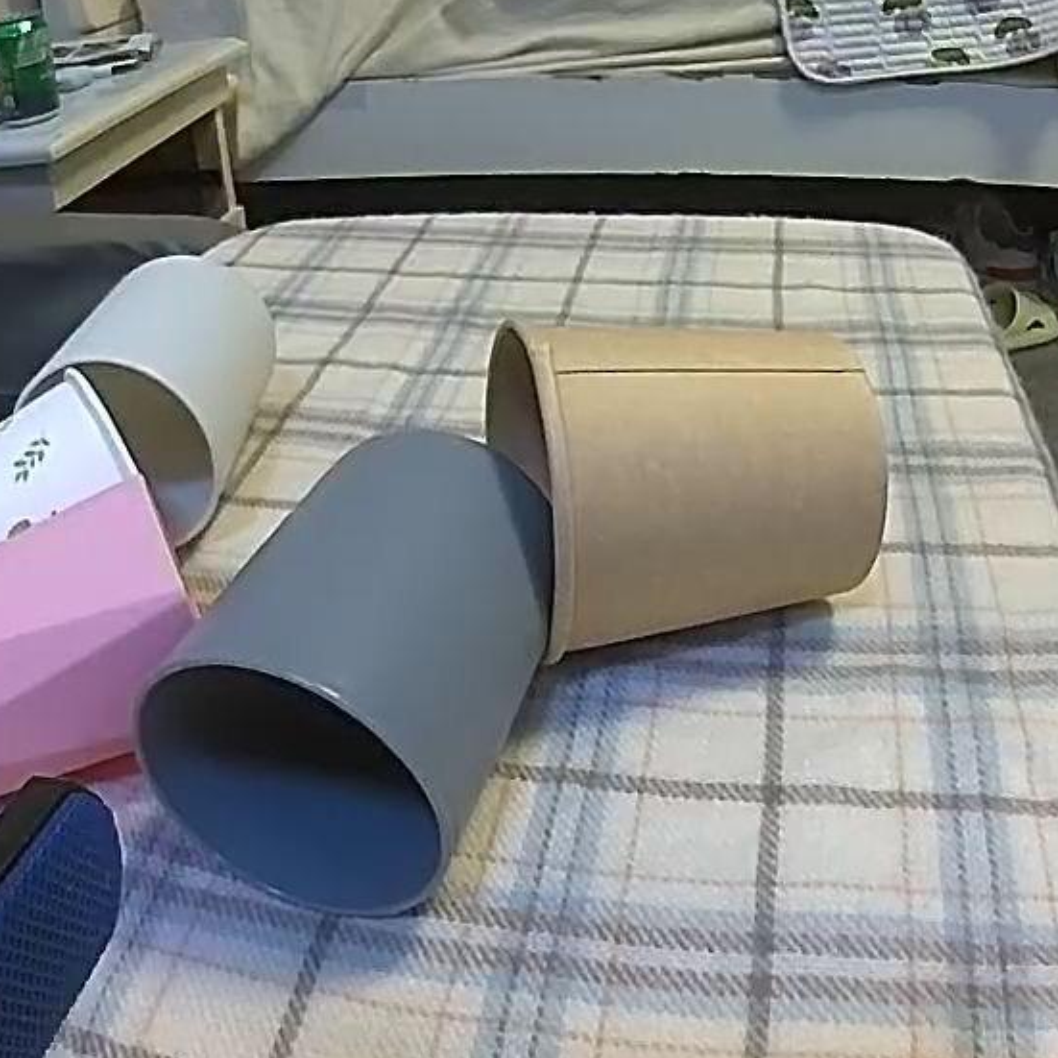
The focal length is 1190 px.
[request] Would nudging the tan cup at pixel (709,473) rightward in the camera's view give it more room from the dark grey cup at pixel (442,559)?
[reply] yes
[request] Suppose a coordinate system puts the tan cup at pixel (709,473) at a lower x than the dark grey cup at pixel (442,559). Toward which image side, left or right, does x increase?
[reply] left
